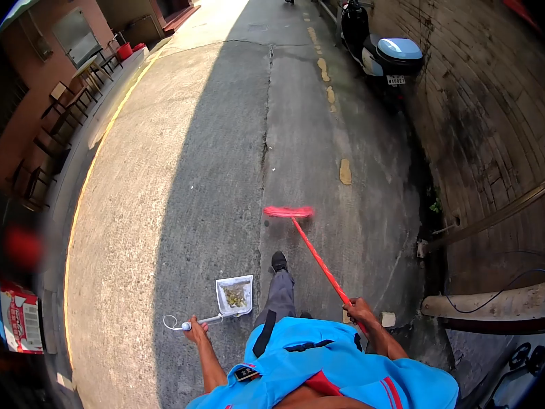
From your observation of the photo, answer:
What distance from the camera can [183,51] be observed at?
8.518 feet

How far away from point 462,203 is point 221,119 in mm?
2187

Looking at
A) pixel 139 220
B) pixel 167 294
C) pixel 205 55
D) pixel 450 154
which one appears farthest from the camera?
pixel 205 55

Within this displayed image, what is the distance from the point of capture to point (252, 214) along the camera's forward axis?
155.5 centimetres

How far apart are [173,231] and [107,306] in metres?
1.05

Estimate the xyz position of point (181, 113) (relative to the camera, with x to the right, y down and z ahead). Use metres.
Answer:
(-1.024, -1.023, 2.036)

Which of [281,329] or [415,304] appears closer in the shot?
[281,329]

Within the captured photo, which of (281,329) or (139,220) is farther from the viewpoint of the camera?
(139,220)

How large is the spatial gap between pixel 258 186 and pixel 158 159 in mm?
1096

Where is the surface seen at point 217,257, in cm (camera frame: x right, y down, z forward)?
(-39.6, 38.1, 144.2)

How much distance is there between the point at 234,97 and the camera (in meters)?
2.02

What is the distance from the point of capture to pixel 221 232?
1509 mm

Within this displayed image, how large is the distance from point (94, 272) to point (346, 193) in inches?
96.27

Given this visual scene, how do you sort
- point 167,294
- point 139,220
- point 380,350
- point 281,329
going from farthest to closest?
point 139,220 → point 167,294 → point 281,329 → point 380,350

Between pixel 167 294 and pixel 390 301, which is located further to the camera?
pixel 167 294

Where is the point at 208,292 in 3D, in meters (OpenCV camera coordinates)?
(-0.449, 0.623, 1.345)

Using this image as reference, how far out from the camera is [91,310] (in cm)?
126.1

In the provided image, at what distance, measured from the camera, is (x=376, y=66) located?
1.37 meters

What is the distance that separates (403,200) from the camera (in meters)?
1.46

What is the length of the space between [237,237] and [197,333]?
38.39 inches

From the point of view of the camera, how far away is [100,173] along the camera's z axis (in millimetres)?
1879

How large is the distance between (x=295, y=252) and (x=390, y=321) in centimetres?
86.3

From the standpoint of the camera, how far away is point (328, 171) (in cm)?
160.2
